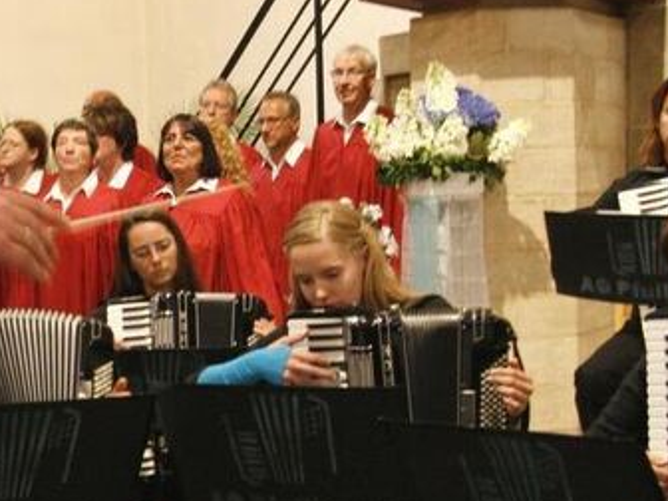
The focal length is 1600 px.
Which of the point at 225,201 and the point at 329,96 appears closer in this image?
the point at 225,201

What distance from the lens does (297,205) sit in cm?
771

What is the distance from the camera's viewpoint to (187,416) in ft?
11.8

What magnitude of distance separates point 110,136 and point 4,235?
5911 mm

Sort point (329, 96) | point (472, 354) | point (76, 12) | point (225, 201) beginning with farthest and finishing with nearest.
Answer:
1. point (76, 12)
2. point (329, 96)
3. point (225, 201)
4. point (472, 354)

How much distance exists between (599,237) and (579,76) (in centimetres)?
249

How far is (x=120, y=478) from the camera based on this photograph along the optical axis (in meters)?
3.59

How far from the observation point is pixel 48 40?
12586mm

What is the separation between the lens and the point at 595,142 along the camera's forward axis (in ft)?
23.8

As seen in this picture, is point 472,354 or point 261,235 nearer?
point 472,354

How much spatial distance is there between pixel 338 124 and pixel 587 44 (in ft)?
4.05

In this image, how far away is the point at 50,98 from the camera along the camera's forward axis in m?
12.6

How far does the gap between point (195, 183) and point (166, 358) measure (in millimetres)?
2289

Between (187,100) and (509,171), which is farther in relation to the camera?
(187,100)

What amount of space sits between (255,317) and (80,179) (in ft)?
7.84

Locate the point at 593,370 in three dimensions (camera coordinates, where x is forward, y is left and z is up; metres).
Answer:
(5.22, -0.83, -0.39)

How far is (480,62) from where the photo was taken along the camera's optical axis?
23.0 feet

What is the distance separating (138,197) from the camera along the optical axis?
7.10 metres

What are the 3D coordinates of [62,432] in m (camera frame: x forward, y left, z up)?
(3.48, 0.59, -0.40)

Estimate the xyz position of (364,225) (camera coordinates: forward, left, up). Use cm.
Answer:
(415, -8, 6)

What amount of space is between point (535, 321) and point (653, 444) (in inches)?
149

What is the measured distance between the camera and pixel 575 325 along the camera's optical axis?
710cm

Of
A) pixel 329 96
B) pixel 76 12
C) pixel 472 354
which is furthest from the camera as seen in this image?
pixel 76 12
